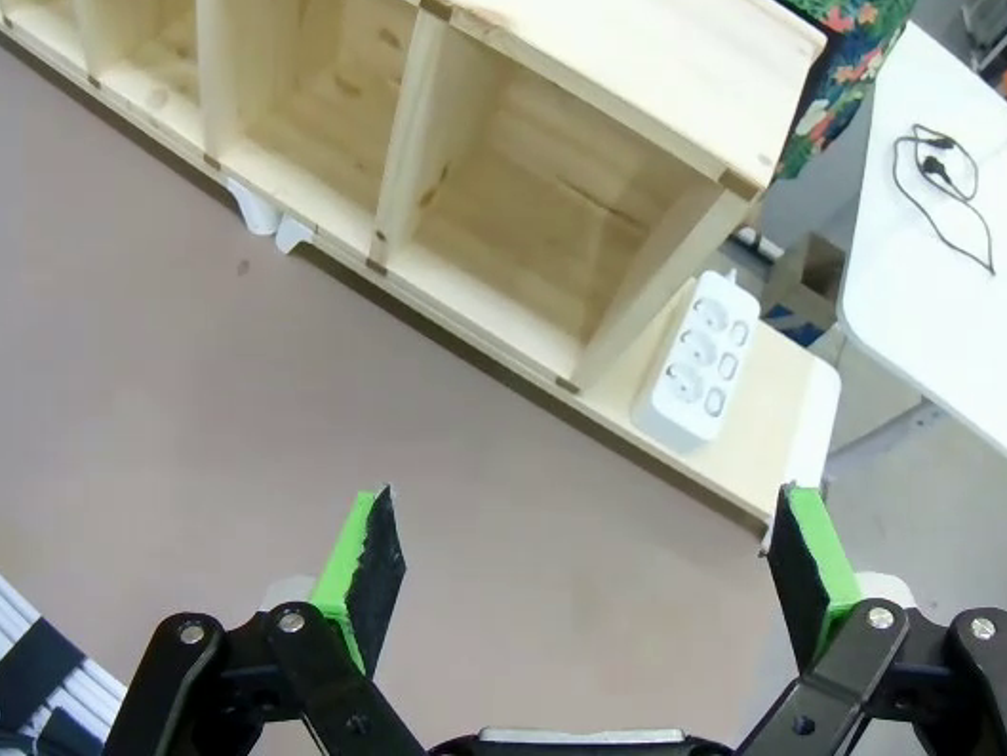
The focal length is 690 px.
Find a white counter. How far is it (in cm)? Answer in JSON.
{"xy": [990, 338], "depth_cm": 98.7}
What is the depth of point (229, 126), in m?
0.542
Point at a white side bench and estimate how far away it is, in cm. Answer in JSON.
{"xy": [952, 320], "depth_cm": 96.8}
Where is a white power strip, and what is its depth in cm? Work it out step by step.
Pixel: (705, 374)
Opposite edges: (668, 347), (735, 381)
Size in the image = √((735 − 668)² + (381 − 347)²) = 75 px
Real size ≈ 6.8 cm
Distance from the camera = focal length × real size / size in the image = 690 × 6.8 / 75 = 62.6 cm
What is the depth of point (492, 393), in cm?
61.8
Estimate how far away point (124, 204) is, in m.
0.571
